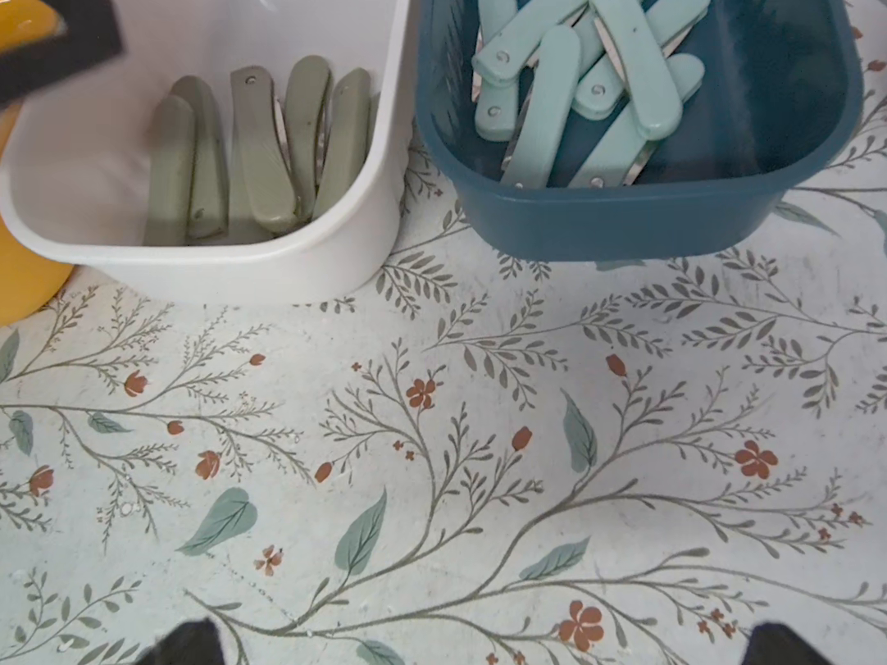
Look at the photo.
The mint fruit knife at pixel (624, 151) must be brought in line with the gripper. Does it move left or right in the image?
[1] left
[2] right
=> [1] left
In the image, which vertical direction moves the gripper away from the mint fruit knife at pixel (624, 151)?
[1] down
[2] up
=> [1] down
